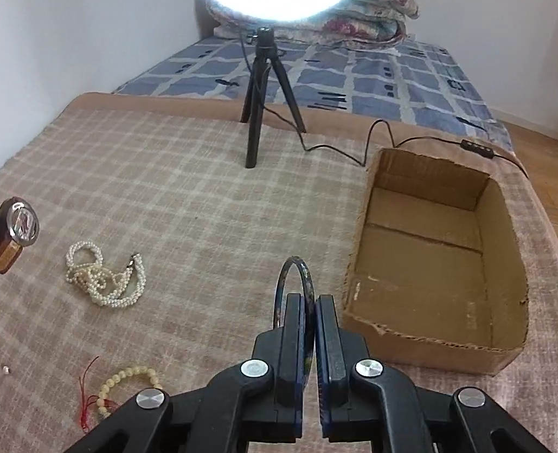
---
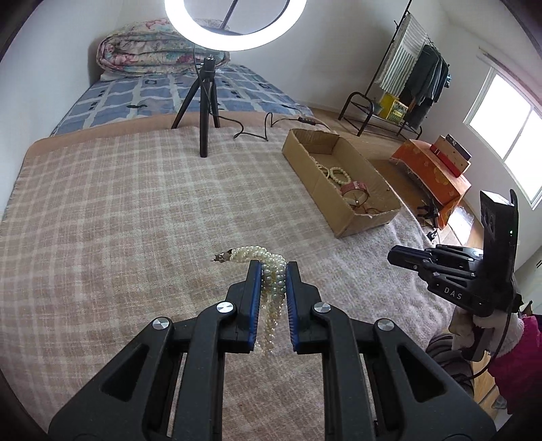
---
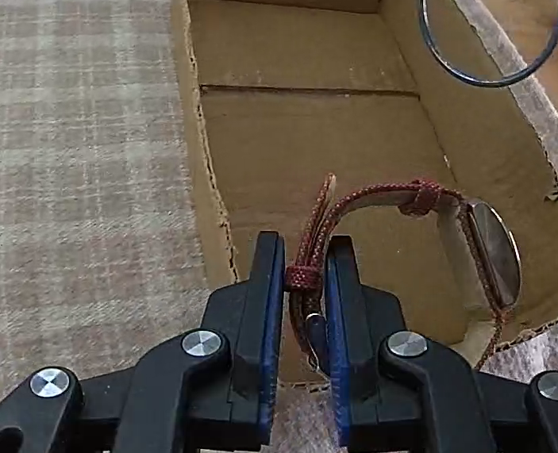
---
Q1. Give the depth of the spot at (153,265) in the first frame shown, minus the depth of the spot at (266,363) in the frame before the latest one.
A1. 15.5 centimeters

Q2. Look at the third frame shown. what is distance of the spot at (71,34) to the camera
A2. around 25.8 centimeters

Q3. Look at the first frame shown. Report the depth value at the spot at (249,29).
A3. around 106.9 centimeters

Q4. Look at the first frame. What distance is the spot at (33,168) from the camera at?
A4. around 47.5 centimeters

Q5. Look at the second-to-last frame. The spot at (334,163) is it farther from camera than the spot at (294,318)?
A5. yes

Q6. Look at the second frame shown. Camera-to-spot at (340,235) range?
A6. around 34.5 centimeters

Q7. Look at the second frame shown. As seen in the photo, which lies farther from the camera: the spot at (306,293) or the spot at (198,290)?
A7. the spot at (198,290)

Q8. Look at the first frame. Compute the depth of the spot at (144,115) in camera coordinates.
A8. around 59.6 centimeters

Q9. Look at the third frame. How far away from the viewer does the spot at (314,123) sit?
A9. around 27.4 centimeters

